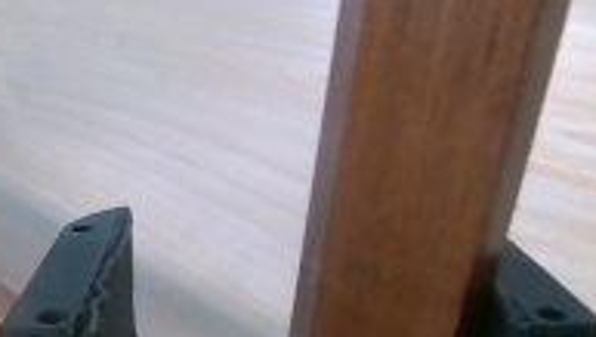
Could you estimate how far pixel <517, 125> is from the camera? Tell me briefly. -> Close to 6.9 cm.
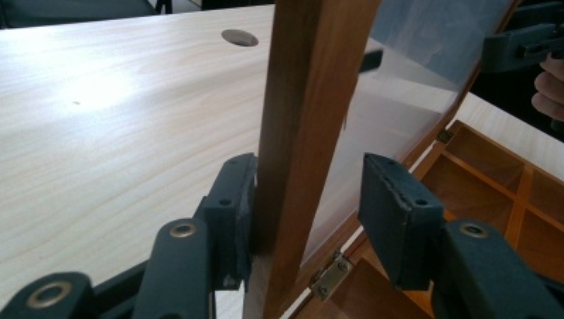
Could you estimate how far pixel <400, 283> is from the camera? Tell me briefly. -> Close to 7.4 cm.
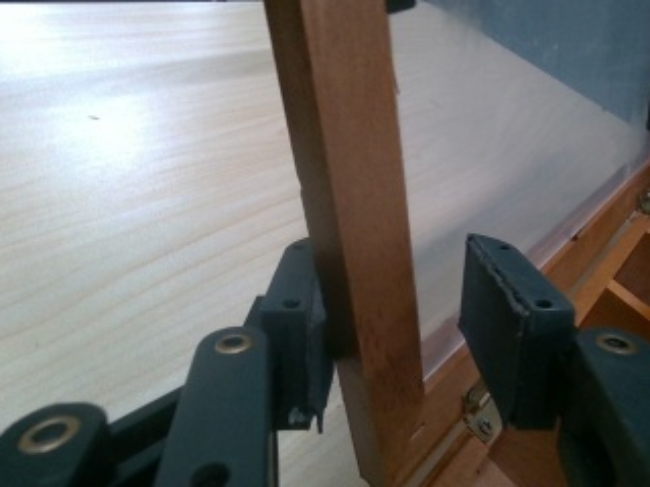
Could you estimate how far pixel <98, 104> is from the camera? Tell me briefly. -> Close to 24.7 cm.
